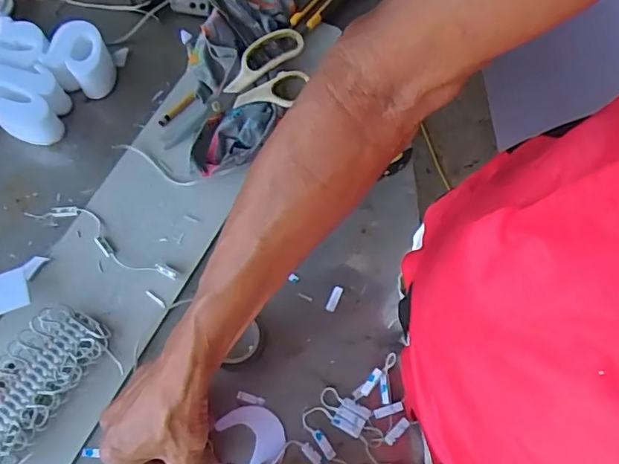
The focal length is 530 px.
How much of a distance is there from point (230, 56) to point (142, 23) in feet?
0.482

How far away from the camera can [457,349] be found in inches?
12.27

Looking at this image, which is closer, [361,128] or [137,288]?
[361,128]

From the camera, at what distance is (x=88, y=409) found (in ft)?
1.543

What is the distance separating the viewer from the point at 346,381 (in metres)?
0.482

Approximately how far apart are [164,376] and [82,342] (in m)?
0.156

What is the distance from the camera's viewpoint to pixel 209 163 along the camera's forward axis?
559mm

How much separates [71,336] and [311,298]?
223mm

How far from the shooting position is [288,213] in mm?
329

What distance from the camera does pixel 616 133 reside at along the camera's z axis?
0.915ft

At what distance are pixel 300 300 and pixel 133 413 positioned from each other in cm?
18.9

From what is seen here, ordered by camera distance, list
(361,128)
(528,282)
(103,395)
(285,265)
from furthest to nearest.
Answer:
(103,395)
(285,265)
(361,128)
(528,282)

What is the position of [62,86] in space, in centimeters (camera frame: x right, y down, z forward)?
(-28.3, -16.7, 60.8)

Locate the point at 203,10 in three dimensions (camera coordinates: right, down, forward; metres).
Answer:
(-0.130, -0.272, 0.649)

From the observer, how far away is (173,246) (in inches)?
21.04

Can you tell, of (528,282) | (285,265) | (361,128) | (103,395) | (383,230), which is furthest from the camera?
(383,230)

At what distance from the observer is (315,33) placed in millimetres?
630

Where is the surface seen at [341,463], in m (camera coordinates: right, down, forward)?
(0.027, 0.198, 0.453)

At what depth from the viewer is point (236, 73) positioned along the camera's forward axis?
0.595m

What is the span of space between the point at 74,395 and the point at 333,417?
23.0cm

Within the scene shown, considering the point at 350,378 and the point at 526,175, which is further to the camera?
the point at 350,378

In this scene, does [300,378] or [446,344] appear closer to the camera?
[446,344]

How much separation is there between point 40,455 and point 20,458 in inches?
0.60
